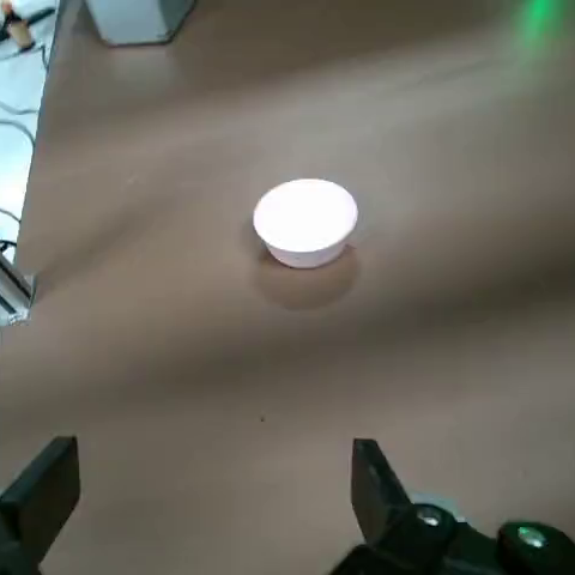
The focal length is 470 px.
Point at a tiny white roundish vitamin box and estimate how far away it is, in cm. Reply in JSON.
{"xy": [304, 218], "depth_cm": 54.8}
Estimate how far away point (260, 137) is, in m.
0.73
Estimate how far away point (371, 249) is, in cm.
55.6
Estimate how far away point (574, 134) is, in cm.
60.9
